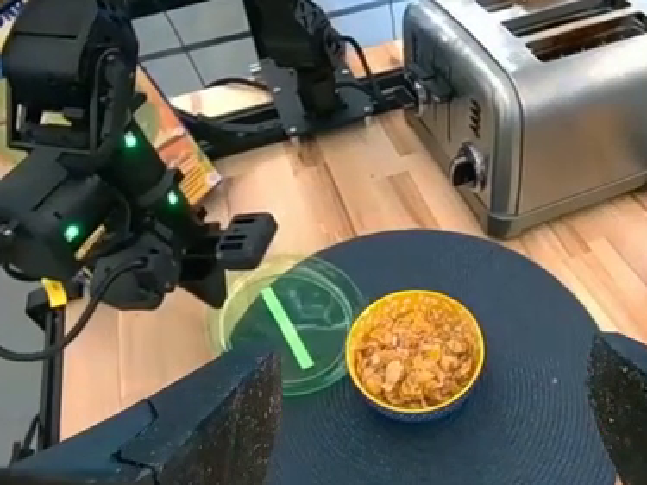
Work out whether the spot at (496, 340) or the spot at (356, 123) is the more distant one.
the spot at (356, 123)
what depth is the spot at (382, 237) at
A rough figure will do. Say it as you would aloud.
sixty-five centimetres
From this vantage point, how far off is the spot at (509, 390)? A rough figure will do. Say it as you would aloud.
forty-nine centimetres
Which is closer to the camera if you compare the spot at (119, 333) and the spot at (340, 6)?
the spot at (119, 333)
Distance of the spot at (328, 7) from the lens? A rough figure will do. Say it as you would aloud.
two hundred ninety-three centimetres
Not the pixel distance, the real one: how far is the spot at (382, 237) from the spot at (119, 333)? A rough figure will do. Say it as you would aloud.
thirty centimetres
